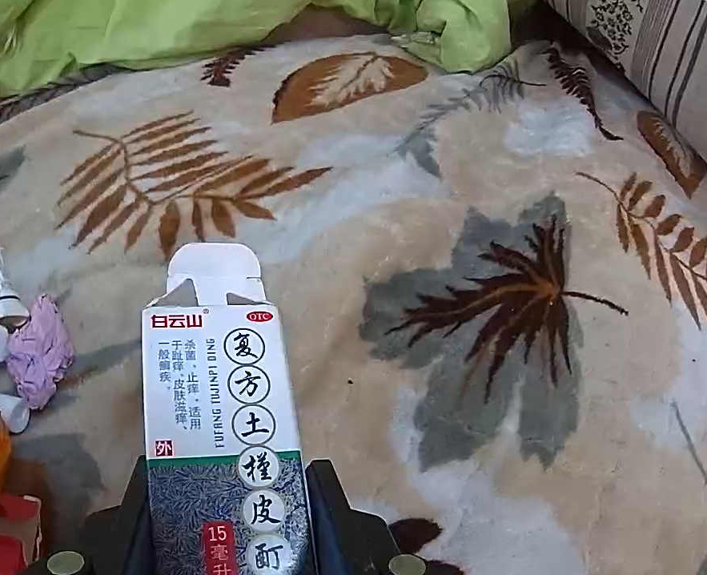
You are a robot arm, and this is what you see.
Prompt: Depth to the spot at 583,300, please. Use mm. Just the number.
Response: 237

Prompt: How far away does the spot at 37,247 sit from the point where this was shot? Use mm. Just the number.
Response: 218

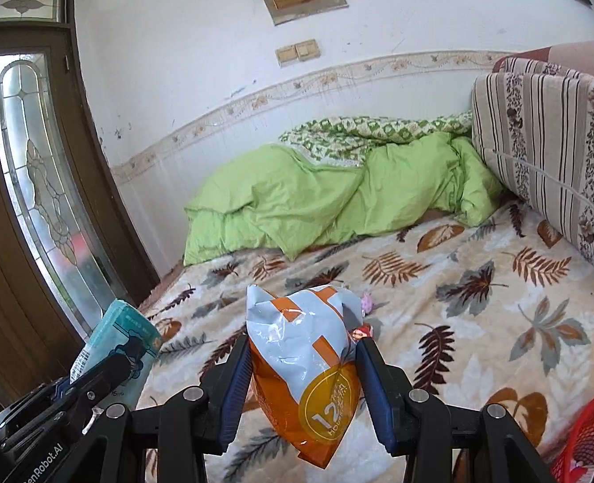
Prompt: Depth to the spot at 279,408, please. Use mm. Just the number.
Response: 90

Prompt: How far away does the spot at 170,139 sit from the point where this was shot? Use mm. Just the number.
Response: 1126

